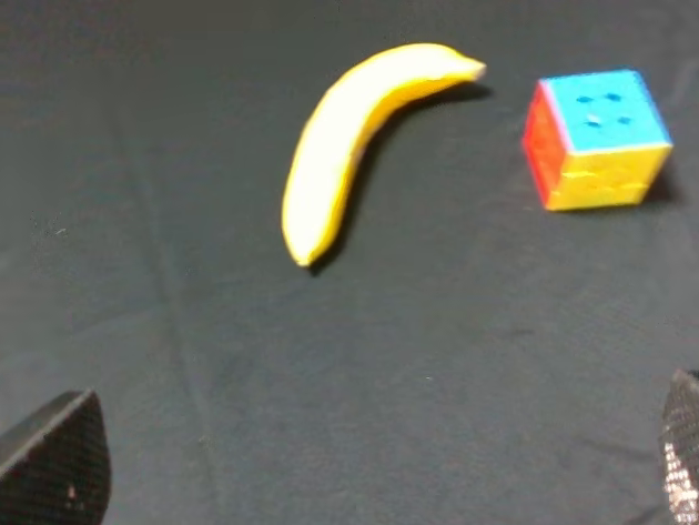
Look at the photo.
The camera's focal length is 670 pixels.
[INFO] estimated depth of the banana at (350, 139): 0.40 metres
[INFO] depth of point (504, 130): 0.44 metres
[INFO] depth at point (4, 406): 0.35 metres
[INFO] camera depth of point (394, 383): 0.36 metres
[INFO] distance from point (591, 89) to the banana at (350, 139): 0.14 metres
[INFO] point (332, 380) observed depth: 0.36 metres
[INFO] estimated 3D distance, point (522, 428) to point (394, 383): 0.07 metres
